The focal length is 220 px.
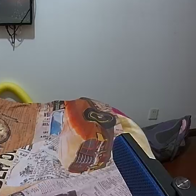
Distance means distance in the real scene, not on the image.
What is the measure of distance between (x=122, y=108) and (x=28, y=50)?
893 mm

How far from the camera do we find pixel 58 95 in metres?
1.691

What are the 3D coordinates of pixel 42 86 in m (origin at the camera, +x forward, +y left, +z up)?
(1.642, 0.417, 0.085)

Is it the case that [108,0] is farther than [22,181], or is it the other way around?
[108,0]

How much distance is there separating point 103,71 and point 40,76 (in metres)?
0.490

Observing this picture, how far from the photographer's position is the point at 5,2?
1.325m

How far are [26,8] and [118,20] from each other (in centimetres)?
70.3

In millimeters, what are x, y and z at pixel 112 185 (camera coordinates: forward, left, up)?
(514, -47, -209)

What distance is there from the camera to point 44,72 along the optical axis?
63.49 inches

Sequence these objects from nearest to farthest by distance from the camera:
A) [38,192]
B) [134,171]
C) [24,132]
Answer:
[134,171], [38,192], [24,132]

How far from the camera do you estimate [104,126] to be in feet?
2.868

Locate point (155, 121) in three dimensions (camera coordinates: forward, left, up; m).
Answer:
(1.968, -0.531, -0.211)

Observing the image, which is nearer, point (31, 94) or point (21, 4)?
point (21, 4)

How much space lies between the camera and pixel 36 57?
61.55 inches

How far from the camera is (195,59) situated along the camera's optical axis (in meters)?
1.886

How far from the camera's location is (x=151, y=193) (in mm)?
92

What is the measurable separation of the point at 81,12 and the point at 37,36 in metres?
0.371

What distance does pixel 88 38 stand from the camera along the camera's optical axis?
1.612 m

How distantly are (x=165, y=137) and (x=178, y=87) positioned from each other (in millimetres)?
485

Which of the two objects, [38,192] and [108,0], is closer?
[38,192]

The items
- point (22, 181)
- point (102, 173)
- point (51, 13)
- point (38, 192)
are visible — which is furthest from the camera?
point (51, 13)

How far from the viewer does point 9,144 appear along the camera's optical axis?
75.1 centimetres

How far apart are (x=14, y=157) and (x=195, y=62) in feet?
5.928
